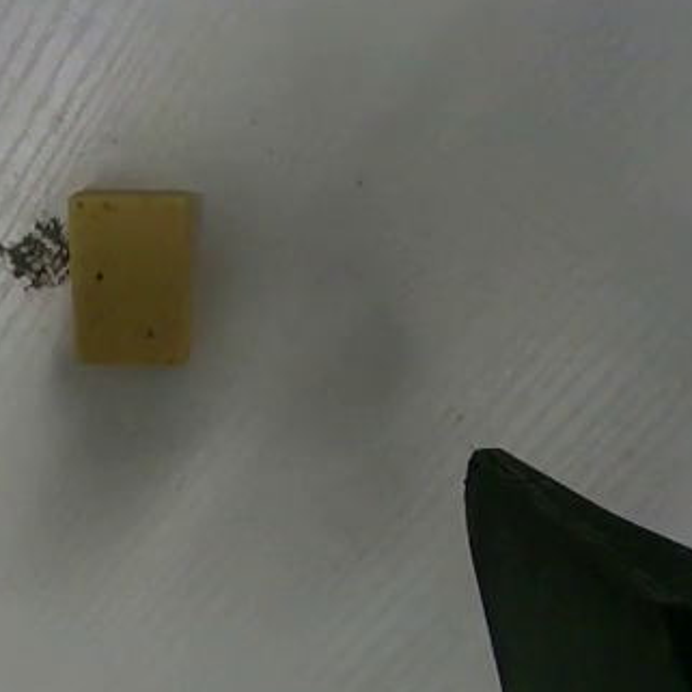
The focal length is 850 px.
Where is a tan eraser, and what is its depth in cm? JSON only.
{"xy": [126, 236], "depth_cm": 15.0}
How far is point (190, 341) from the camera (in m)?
0.16
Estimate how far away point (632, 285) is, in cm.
16.5
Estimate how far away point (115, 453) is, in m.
0.18
